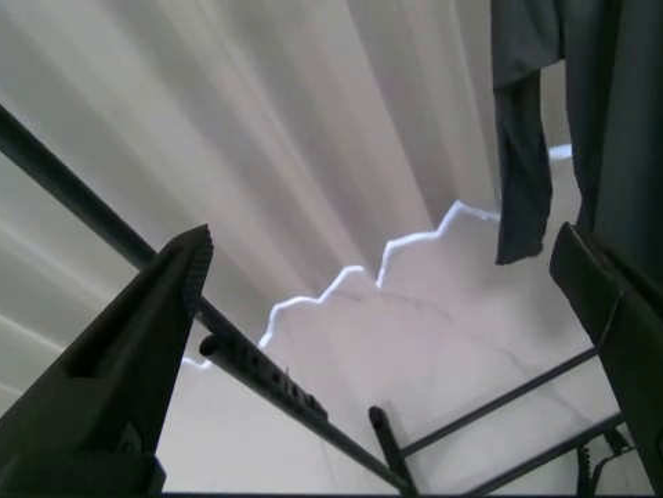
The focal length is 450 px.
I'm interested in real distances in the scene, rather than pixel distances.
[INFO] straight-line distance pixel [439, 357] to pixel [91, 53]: 98 centimetres
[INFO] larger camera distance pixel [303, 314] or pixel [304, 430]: pixel [303, 314]
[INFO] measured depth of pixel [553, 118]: 121 centimetres
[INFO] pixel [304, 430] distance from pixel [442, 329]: 44 centimetres
